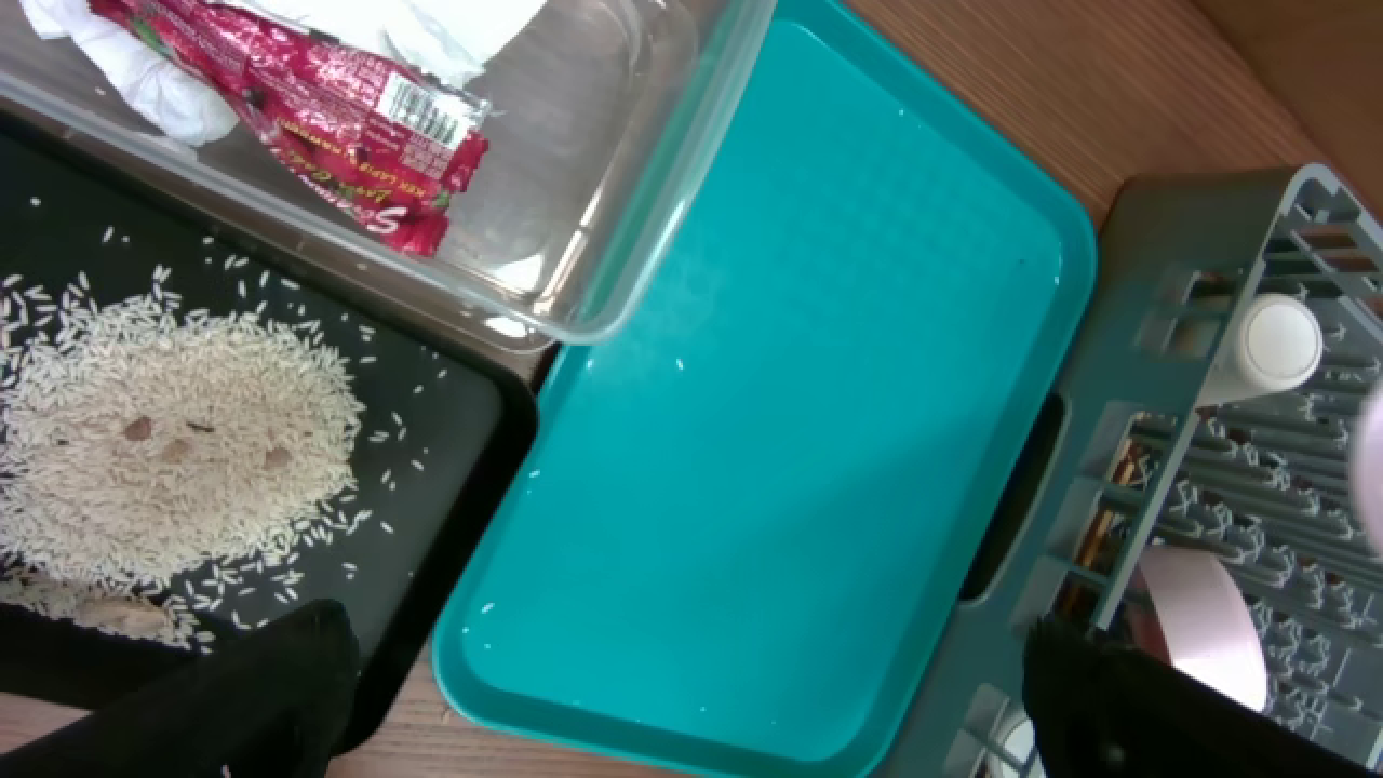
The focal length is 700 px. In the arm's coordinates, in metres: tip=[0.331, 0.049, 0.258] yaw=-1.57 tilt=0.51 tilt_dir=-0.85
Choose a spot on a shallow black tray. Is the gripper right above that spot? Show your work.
Shallow black tray: at (70, 666)
Where the gripper would land: (478, 392)
Error right in the picture ≈ -0.165 m
Error up in the picture ≈ -0.108 m
Picture right, in the arm's axes = (cos(yaw), sin(yaw)) = (cos(-1.57), sin(-1.57)) = (0.001, -1.000)
Picture up, in the arm's axes = (-sin(yaw), cos(yaw)) = (1.000, 0.001)
Move = error right × picture right + error up × picture up = -0.165 × (0.001, -1.000) + (-0.108) × (1.000, 0.001) = (-0.108, 0.165) m
Goal = tip + move = (0.331, 0.049) + (-0.108, 0.165) = (0.223, 0.214) m
Distance to move = √((-0.108)² + 0.165²) = 0.197 m
Lined up (within 0.02 m)? 0.197 ≥ 0.02, so no
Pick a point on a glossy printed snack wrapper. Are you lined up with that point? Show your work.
Glossy printed snack wrapper: at (372, 132)
Where the gripper would land: (478, 392)
Error right in the picture ≈ -0.041 m
Error up in the picture ≈ 0.108 m
Picture right, in the arm's axes = (cos(yaw), sin(yaw)) = (cos(-1.57), sin(-1.57)) = (0.001, -1.000)
Picture up, in the arm's axes = (-sin(yaw), cos(yaw)) = (1.000, 0.001)
Move = error right × picture right + error up × picture up = -0.041 × (0.001, -1.000) + 0.108 × (1.000, 0.001) = (0.108, 0.041) m
Goal = tip + move = (0.331, 0.049) + (0.108, 0.041) = (0.439, 0.090) m
Distance to move = √(0.108² + 0.041²) = 0.116 m
Lined up (within 0.02 m)? 0.116 ≥ 0.02, so no
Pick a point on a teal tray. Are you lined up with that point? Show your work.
Teal tray: at (703, 601)
Where the gripper would land: (478, 392)
Error right in the picture ≈ 0.121 m
Error up in the picture ≈ -0.125 m
Picture right, in the arm's axes = (cos(yaw), sin(yaw)) = (cos(-1.57), sin(-1.57)) = (0.001, -1.000)
Picture up, in the arm's axes = (-sin(yaw), cos(yaw)) = (1.000, 0.001)
Move = error right × picture right + error up × picture up = 0.121 × (0.001, -1.000) + (-0.125) × (1.000, 0.001) = (-0.125, -0.121) m
Goal = tip + move = (0.331, 0.049) + (-0.125, -0.121) = (0.206, -0.072) m
Distance to move = √((-0.125)² + (-0.121)²) = 0.174 m
Lined up (within 0.02 m)? 0.174 ≥ 0.02, so no
